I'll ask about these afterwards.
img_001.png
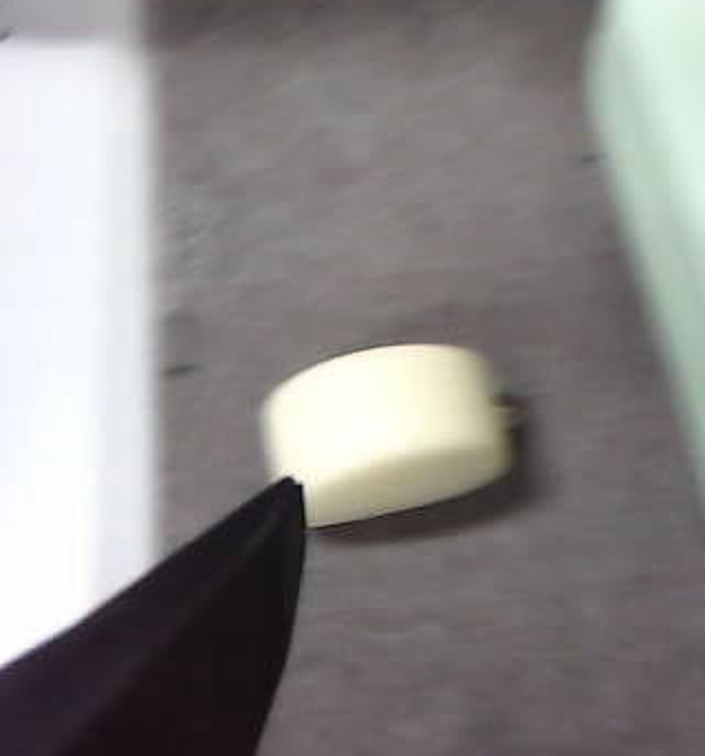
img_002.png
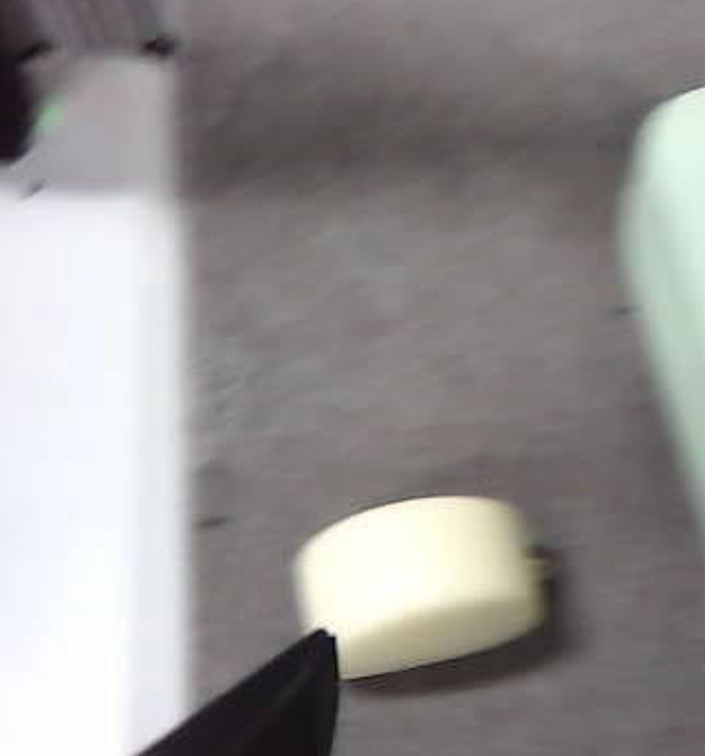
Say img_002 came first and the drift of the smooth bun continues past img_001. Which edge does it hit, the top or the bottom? The top
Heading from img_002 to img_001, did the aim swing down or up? Down
